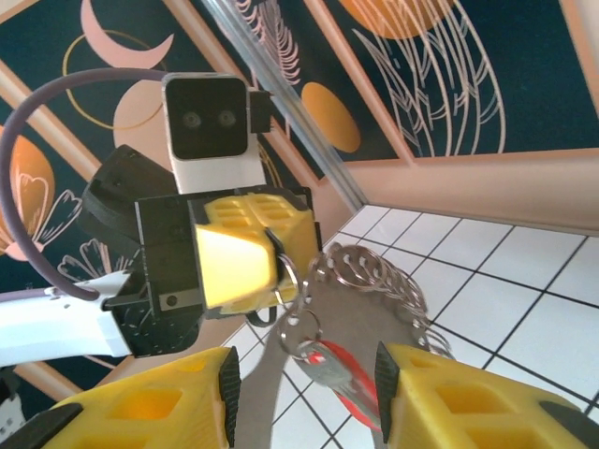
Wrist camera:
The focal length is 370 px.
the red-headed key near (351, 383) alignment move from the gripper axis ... 1.5 cm to the right; 2.7 cm down
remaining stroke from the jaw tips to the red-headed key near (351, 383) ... 1.8 cm
